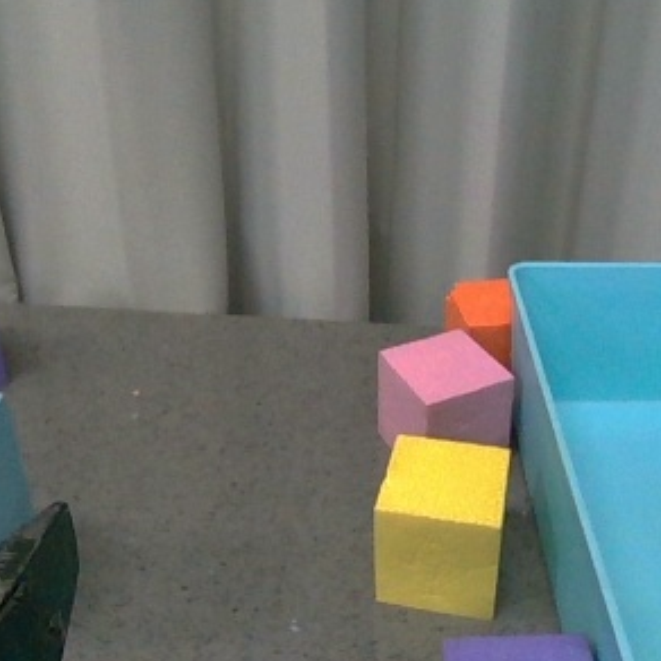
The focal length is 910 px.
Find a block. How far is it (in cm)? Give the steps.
Pixel: (440, 496)
Endpoints: (429, 608), (446, 442)
Apparent span = sqrt((446 - 429)^2 + (608 - 442)^2) = 167 px
Actual span: about 8.3 cm
Depth = focal length * actual span / apparent span = 910 * 8.3 / 167 = 45.2 cm
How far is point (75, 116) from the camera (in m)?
0.648
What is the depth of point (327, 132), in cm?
62.9
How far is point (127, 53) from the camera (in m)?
0.610
